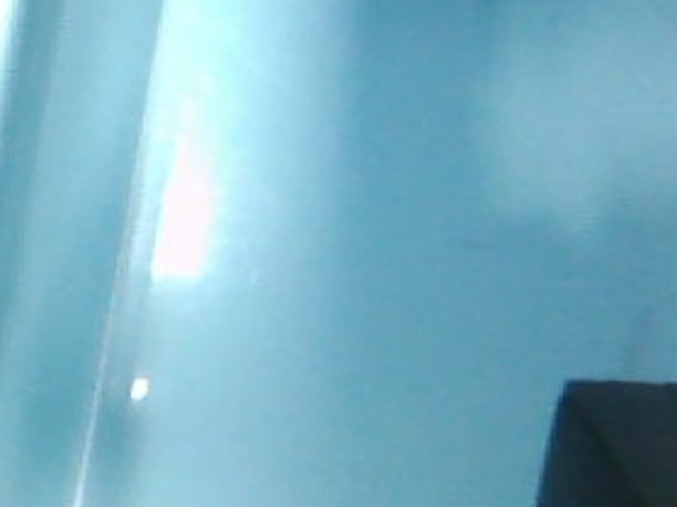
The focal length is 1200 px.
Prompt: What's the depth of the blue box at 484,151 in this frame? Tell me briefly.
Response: Relative to the camera, the blue box at 484,151 sits at a depth of 20.7 cm.

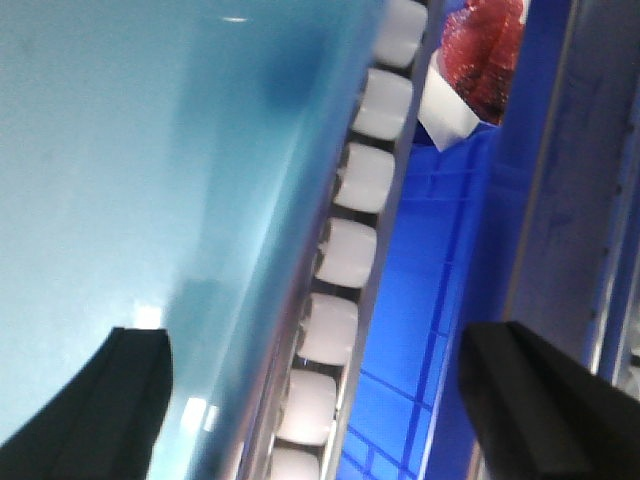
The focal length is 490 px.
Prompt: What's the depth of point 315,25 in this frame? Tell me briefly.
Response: Relative to the camera, point 315,25 sits at a depth of 25.1 cm.

